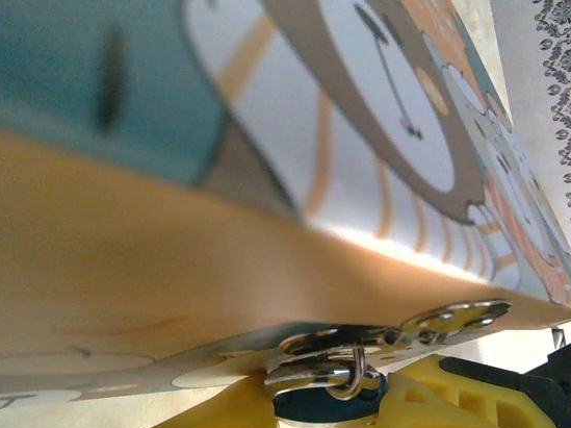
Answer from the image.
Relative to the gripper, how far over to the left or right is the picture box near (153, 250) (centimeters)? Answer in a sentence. With respect to the gripper tips, the lateral displacement of the picture box near (153, 250) is 1.5 cm left.
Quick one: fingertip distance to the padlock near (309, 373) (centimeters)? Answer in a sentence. From the end effector fingertips to the padlock near (309, 373) it is 2.2 cm.
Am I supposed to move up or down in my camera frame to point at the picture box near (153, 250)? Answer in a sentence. For pointing at the picture box near (153, 250), the required shift in the wrist image is up.
